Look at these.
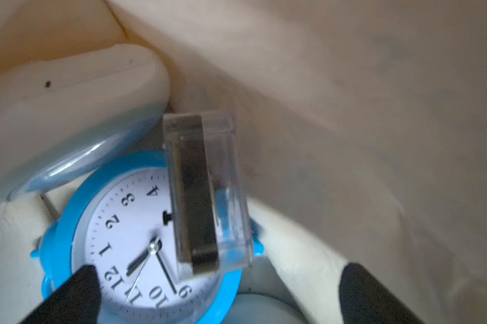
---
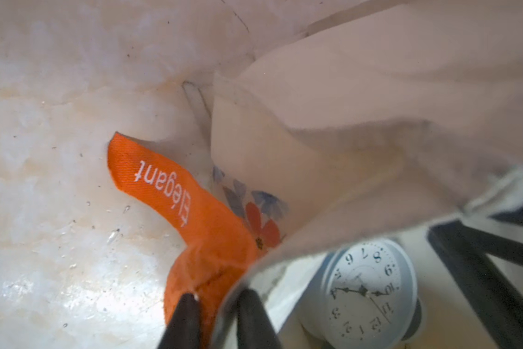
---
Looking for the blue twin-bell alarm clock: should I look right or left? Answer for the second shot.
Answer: Right
